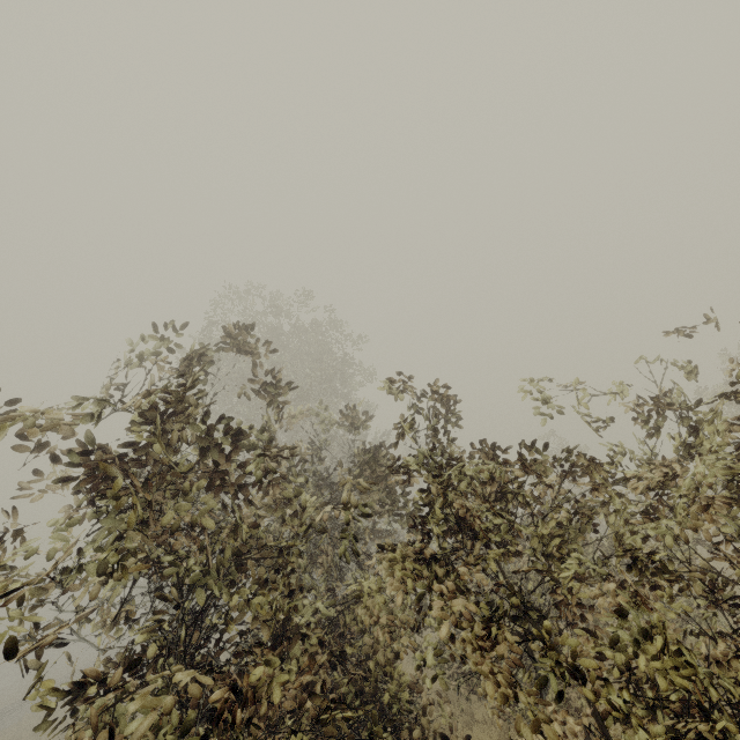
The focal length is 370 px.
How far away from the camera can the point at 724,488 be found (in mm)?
3930

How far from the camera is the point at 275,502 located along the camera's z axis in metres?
4.80

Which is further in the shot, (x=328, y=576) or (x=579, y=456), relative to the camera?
(x=328, y=576)

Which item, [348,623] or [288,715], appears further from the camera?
[348,623]

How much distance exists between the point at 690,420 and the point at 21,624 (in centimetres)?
639

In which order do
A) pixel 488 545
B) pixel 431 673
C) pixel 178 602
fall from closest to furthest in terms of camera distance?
pixel 178 602
pixel 488 545
pixel 431 673

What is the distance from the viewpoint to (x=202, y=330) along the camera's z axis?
16.3 meters

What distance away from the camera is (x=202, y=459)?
355 centimetres

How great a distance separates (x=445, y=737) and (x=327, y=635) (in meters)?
2.03

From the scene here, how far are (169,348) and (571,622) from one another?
18.0 feet

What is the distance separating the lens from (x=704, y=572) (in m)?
2.92

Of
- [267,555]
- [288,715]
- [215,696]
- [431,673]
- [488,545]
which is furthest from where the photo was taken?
[431,673]

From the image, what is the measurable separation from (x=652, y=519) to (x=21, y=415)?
5.39 metres

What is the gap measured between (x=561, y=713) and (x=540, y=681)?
1.84 m

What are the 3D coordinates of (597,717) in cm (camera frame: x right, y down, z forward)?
(189, 290, 308)

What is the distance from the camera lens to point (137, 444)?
332cm

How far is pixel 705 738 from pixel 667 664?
3.45 ft

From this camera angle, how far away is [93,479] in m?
3.19

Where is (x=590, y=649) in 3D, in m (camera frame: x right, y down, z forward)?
(1.78, 2.26, 2.99)

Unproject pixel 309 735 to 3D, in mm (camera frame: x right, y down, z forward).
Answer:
(-860, 5185, 5242)

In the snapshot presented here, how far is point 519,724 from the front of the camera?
2.09 m

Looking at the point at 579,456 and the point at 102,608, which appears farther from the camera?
the point at 102,608
